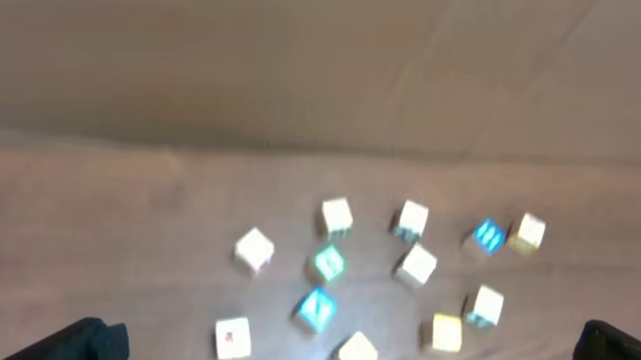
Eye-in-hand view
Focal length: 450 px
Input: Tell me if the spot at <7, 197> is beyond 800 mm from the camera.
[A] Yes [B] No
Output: B
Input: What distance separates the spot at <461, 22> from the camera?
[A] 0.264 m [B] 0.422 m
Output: B
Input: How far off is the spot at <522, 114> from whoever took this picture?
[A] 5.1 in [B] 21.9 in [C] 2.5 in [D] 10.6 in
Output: B
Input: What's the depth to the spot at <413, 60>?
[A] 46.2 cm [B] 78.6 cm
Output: A
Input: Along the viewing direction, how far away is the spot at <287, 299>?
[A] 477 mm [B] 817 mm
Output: A
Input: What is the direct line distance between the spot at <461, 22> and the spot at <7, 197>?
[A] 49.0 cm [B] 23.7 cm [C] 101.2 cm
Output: A
